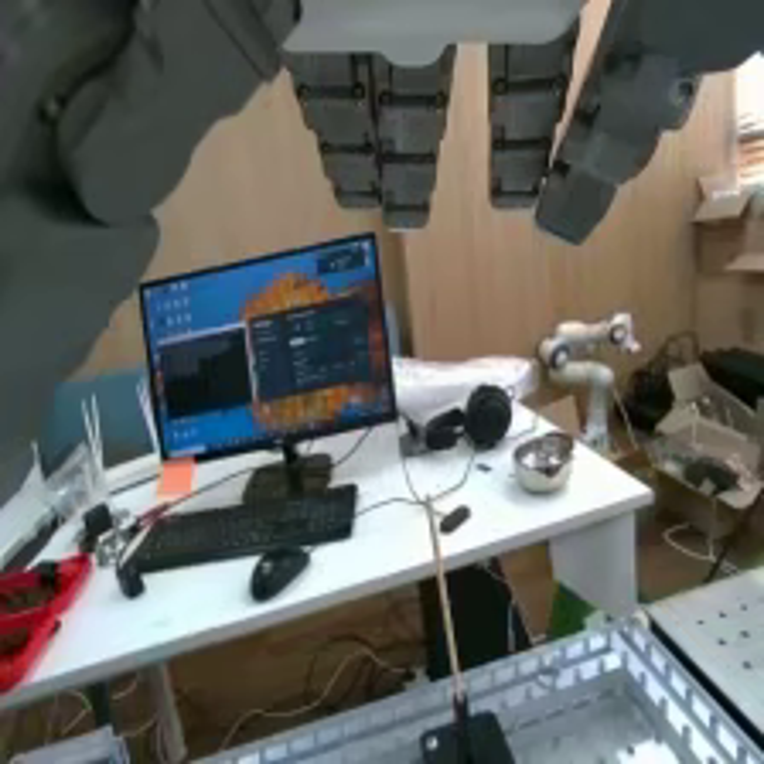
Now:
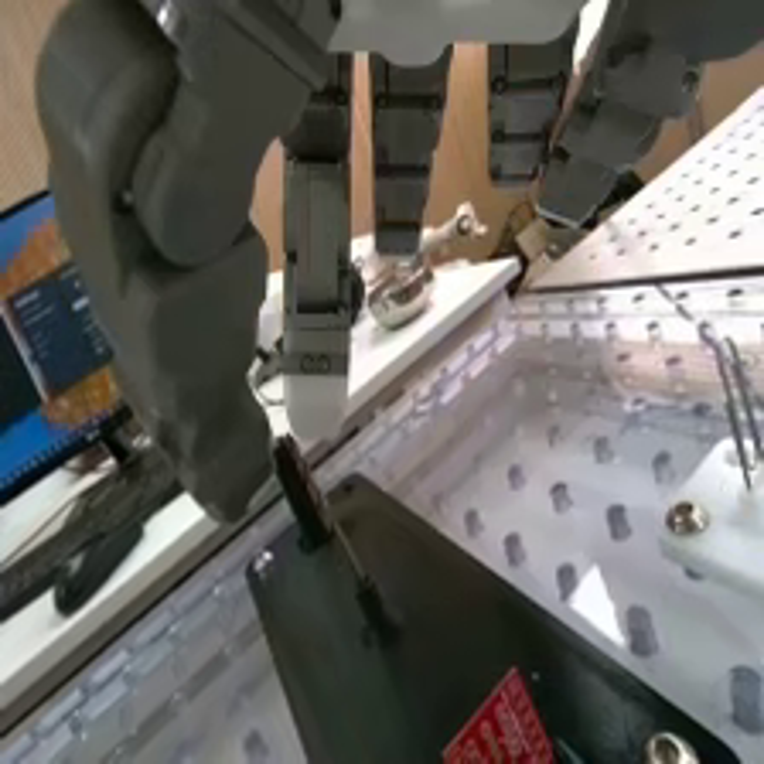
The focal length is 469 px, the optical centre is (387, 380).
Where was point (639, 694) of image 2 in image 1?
out of view
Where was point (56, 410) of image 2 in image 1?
[259, 412]
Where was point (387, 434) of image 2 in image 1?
[516, 682]
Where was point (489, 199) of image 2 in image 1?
[648, 314]
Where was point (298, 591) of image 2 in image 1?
out of view
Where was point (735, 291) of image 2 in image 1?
out of view
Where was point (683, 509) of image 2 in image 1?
out of view
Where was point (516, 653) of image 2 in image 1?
out of view
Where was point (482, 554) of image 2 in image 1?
out of view
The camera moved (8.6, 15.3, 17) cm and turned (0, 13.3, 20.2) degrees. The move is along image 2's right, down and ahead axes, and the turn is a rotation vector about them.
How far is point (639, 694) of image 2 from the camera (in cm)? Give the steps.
In image 1: out of view, so can't triangulate
Depth ~ 10.0 cm
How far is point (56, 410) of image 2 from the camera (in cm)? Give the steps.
In image 1: (259, 412)
Lens distortion: small
With the camera's turn undone = (259, 412) rotated by (0, -13.3, -20.2) degrees = (156, 481)
Disparity in x = 156 - 56 = 100 px
Pixels from centre = 156 - 387 = -231 px
Depth = (focal length * move right - pixels from centre * move ahead) / disparity = (469 * 8.6 - (-231) * 17) / 100 = (4033.4 - (-3927)) / 100 = 7960.4 / 100 = 79.6 cm
